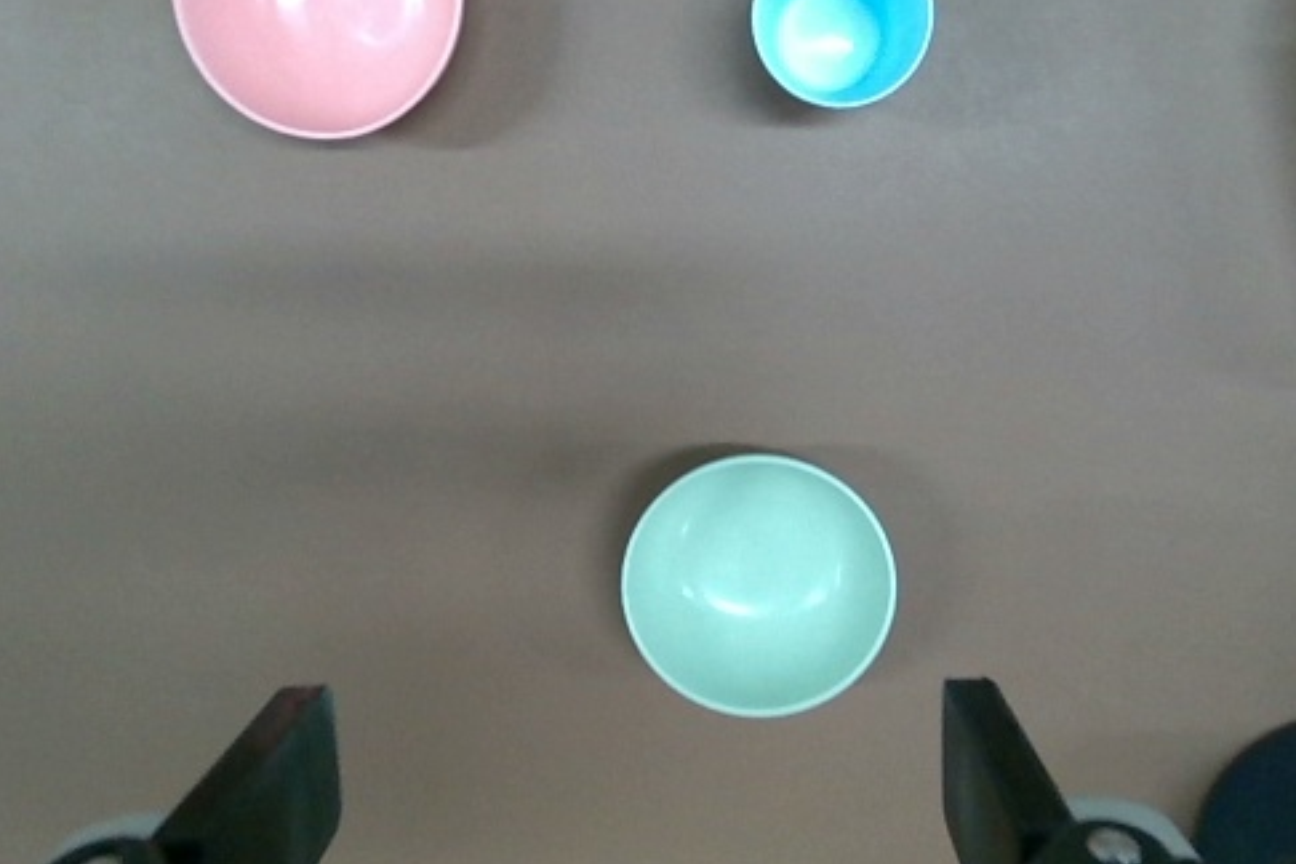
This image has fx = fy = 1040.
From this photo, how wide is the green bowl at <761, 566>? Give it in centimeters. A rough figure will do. About 14 cm across.
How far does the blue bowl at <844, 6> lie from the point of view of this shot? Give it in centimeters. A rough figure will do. About 50 cm.
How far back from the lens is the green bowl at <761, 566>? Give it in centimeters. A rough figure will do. Approximately 55 cm.
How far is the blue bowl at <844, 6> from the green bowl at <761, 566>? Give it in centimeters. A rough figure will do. Roughly 29 cm.
